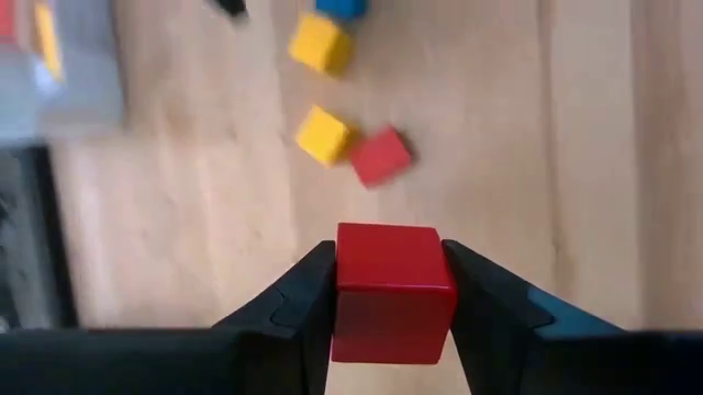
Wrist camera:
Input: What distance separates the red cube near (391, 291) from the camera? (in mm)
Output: 85 mm.
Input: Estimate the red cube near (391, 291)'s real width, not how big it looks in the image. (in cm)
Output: 2.9 cm.
